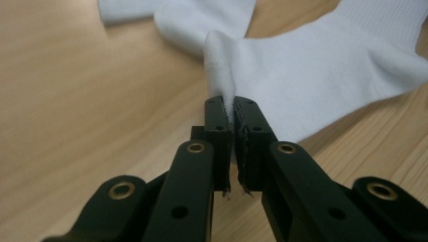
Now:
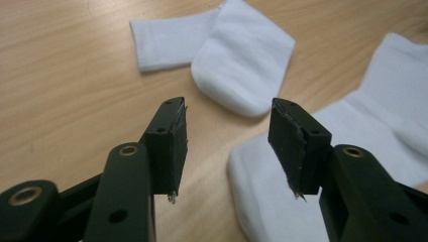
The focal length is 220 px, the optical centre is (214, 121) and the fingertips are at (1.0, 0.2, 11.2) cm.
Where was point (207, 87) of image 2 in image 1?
[170, 33]
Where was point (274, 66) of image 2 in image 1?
[239, 14]
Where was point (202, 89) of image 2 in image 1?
[166, 35]
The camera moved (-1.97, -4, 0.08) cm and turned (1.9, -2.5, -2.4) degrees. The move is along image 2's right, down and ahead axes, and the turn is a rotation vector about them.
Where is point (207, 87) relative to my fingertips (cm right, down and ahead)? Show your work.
Match in image 1: (170, 33)
Lens distortion: small
Without the rotation = (170, 33) rotated by (-1.9, 2.5, 2.4) degrees = (184, 40)
Disparity in y = 40 - 87 = -47 px
Pixels from centre = 40 - 121 = -81 px
Depth = (focal length * move down - pixels from centre * move ahead) / disparity = (220 * (-4) - (-81) * 0.08) / (-47) = (-880 - (-6.48)) / (-47) = -873.52 / (-47) = 18.6 cm
Right of the camera = (x - centre x) * depth / focal length = (207 - 214) * 18.6 / 220 = -0.6 cm
Down from the camera = (y - centre y) * depth / focal length = (87 - 121) * 18.6 / 220 = -2.9 cm
Offset = (right, down, depth) - fingertips = (-0.6, -2.9, 18.6) - (1.0, 0.2, 11.2) = (-1.6, -3.1, 7.4) cm
Would closing now pinch that exact spot? no
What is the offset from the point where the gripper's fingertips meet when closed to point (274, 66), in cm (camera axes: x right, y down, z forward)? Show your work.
Match in image 1: (239, 14)
Lens distortion: small
Without the rotation = (239, 14) rotated by (-1.9, 2.5, 2.4) degrees = (253, 24)
Disparity in y = 24 - 66 = -42 px
Pixels from centre = 24 - 121 = -97 px
Depth = (focal length * move down - pixels from centre * move ahead) / disparity = (220 * (-4) - (-97) * 0.08) / (-42) = (-880 - (-7.76)) / (-42) = -872.24 / (-42) = 20.8 cm
Right of the camera = (x - centre x) * depth / focal length = (274 - 214) * 20.8 / 220 = 5.7 cm
Down from the camera = (y - centre y) * depth / focal length = (66 - 121) * 20.8 / 220 = -5.2 cm
Offset = (right, down, depth) - fingertips = (5.7, -5.2, 20.8) - (1.0, 0.2, 11.2) = (4.7, -5.4, 9.6) cm
Would closing now pinch that exact spot? no
